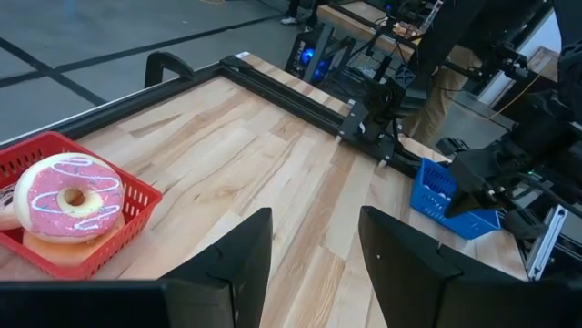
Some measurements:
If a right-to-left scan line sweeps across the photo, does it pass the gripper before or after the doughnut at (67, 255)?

before

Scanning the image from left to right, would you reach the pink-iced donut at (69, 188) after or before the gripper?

before

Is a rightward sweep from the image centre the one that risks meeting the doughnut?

no

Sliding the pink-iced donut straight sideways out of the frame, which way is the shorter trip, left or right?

left

